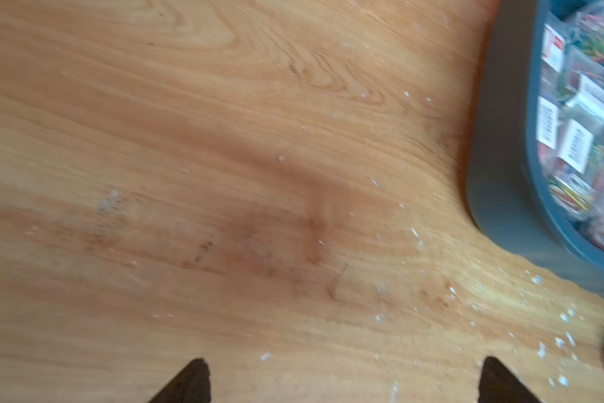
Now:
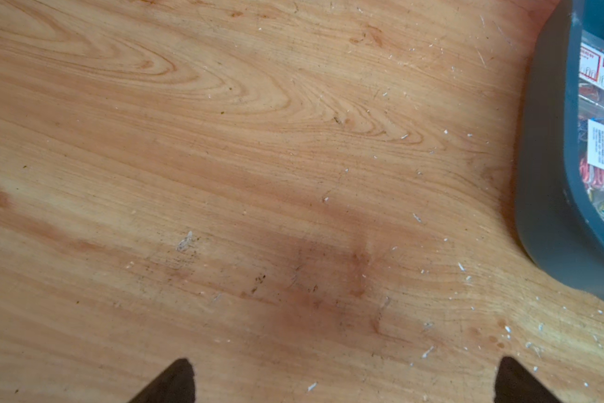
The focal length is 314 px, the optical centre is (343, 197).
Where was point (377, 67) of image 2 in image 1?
[339, 12]
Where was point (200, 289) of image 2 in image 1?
[131, 259]
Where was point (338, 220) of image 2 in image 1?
[294, 183]
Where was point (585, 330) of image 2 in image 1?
[514, 288]
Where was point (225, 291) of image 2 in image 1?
[164, 261]
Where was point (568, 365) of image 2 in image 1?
[499, 319]
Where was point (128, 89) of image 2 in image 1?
out of view
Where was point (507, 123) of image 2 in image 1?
[464, 90]
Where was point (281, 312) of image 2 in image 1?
[230, 282]
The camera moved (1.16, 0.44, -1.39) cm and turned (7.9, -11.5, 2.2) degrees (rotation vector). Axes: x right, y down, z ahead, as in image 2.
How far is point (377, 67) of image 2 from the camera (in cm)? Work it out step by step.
Match in image 1: (339, 12)
Lens distortion: small, but non-square pixels can throw off triangulation
Depth by eye ≈ 24.6 cm
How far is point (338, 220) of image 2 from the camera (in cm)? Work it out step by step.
Match in image 1: (294, 183)
Lens distortion: small
With the camera's turn undone = (294, 183) rotated by (-7.9, 11.5, -2.2) degrees = (358, 227)
Parallax in x = 358 - 338 = 20 px
Pixels from centre = 358 - 343 = 15 px
Depth = (focal length × move right - pixels from centre × move ahead) / parallax = (314 × 1.16 - 15 × (-1.39)) / 20 = (364.24 - (-20.85)) / 20 = 385.09 / 20 = 19.3 cm
